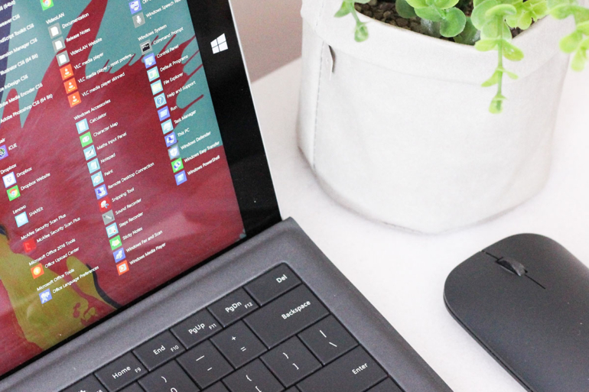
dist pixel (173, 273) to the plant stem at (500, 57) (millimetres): 279
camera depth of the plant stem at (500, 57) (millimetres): 526
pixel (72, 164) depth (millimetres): 595
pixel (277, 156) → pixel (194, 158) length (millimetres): 151
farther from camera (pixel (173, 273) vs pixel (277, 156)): pixel (277, 156)
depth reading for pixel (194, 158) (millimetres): 646
